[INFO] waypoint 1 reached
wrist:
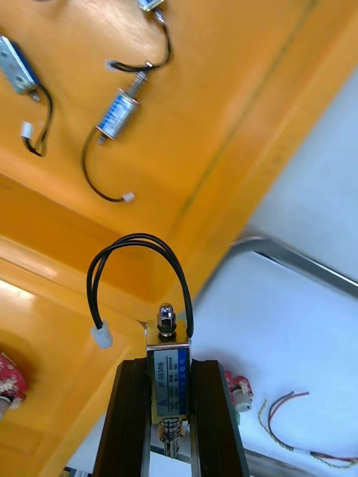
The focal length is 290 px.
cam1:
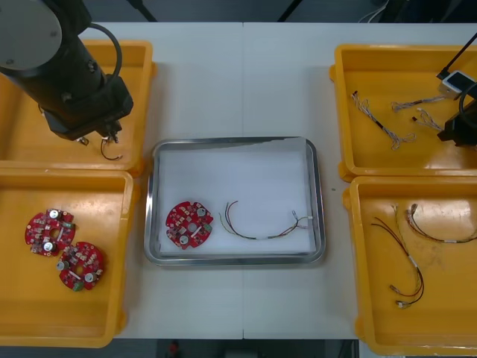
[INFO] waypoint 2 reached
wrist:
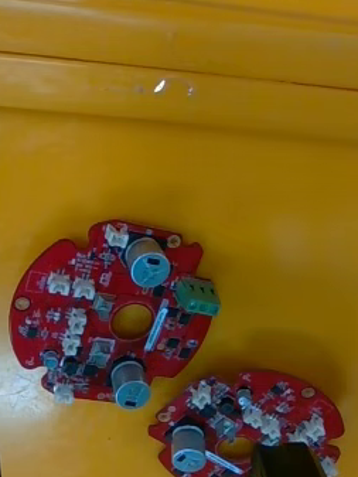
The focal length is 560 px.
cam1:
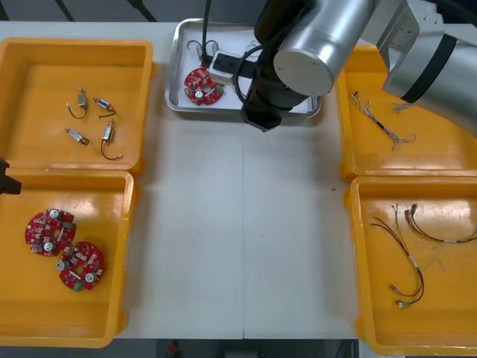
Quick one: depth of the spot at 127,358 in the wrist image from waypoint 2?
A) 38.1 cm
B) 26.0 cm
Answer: B) 26.0 cm
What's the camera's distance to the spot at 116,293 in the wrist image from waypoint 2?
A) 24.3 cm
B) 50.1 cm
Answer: A) 24.3 cm
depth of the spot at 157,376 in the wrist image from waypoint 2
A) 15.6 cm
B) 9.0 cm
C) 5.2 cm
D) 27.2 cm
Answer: D) 27.2 cm
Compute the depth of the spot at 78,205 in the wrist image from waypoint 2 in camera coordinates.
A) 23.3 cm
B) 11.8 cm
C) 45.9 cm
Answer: A) 23.3 cm
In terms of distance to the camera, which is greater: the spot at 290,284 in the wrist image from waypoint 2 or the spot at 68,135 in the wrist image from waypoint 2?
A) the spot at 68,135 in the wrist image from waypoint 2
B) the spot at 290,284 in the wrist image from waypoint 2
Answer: B) the spot at 290,284 in the wrist image from waypoint 2
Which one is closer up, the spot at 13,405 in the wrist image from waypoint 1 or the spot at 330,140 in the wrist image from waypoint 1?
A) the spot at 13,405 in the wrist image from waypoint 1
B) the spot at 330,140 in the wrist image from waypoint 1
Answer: B) the spot at 330,140 in the wrist image from waypoint 1
